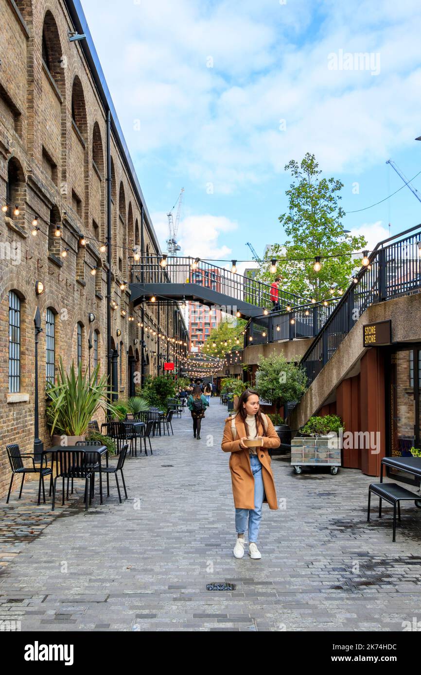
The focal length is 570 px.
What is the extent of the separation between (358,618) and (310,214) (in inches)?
932

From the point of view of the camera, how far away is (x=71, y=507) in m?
8.80

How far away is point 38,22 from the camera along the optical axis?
484 inches

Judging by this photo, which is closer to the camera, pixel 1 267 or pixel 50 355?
pixel 1 267

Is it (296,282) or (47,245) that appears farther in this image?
(296,282)

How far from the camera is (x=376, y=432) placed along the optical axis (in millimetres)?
11758

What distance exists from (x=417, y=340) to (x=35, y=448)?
25.3 feet

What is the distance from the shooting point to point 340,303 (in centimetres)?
1384

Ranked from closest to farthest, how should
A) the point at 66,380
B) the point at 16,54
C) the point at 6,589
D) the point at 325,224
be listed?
the point at 6,589 → the point at 16,54 → the point at 66,380 → the point at 325,224

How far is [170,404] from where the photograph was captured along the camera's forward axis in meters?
27.3

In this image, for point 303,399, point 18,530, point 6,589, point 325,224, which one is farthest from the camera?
point 325,224

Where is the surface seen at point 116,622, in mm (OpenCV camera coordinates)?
(-731, 2221, 4449)

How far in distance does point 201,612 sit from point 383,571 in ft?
6.91

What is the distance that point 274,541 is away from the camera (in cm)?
690

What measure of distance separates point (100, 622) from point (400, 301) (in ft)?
26.6

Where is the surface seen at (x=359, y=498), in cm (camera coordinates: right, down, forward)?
(247, 267, 946)

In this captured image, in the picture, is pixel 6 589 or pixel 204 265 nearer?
pixel 6 589

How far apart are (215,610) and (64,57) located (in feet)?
47.8

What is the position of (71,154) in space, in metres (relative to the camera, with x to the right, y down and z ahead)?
(-3.88, -5.11, 15.96)

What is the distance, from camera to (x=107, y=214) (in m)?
21.2

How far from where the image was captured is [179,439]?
67.3 ft

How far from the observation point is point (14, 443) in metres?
10.5

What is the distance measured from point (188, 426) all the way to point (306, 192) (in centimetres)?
1218
